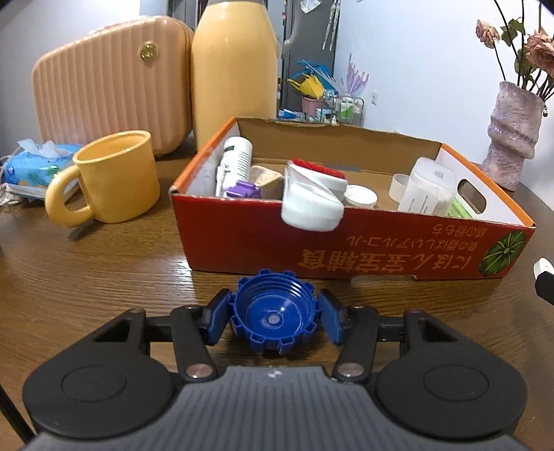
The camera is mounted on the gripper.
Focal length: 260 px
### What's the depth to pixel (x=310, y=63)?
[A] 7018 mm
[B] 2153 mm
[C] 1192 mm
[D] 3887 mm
B

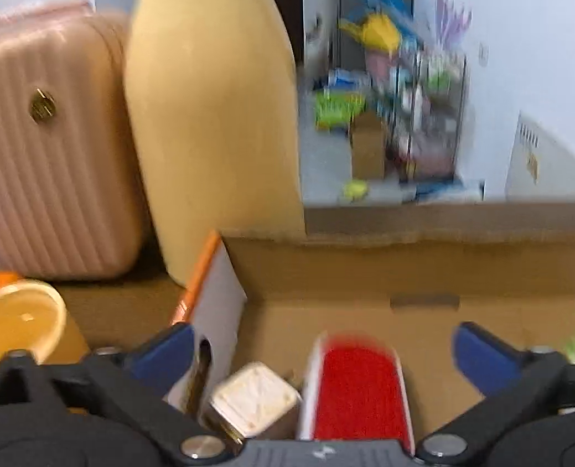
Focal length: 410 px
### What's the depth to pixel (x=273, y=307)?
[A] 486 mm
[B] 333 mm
B

